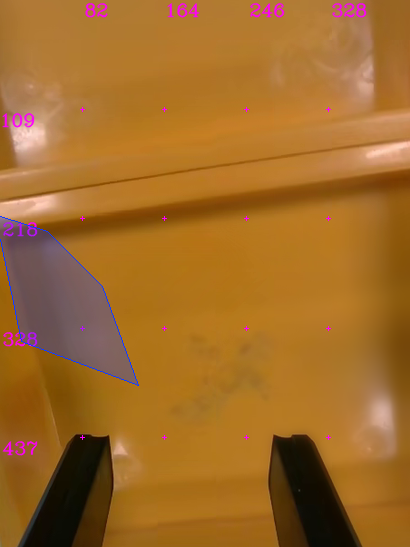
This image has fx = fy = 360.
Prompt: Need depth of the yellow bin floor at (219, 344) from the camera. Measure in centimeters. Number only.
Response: 27.3

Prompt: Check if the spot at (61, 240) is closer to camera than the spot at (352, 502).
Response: Yes.

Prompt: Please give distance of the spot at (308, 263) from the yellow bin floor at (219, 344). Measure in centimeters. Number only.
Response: 8.9

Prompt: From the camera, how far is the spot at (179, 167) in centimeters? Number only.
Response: 18.6

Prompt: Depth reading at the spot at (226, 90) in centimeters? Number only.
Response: 23.6

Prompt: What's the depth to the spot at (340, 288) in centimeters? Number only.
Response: 26.5

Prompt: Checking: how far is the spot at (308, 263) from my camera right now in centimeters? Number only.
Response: 26.1

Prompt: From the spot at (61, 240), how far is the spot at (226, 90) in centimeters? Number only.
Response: 15.5

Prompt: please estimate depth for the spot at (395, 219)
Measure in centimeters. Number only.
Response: 25.6

